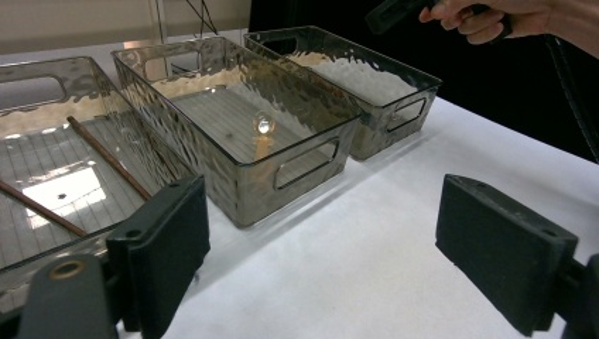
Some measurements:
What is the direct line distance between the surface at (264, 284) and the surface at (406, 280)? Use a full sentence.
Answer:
As the crow flies, the surface at (264, 284) to the surface at (406, 280) is 11.8 centimetres.
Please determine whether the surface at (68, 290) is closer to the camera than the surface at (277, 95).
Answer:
Yes.
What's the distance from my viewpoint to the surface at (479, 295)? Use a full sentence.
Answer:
The surface at (479, 295) appears at a camera distance of 25.3 centimetres.
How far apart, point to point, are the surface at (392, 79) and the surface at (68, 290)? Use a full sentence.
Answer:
Between the surface at (392, 79) and the surface at (68, 290), the distance is 48.0 centimetres.
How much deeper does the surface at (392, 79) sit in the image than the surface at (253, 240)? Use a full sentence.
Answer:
The distance from the camera to the surface at (392, 79) exceeds that to the surface at (253, 240) by 20.0 centimetres.
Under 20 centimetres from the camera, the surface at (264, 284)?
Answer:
No.
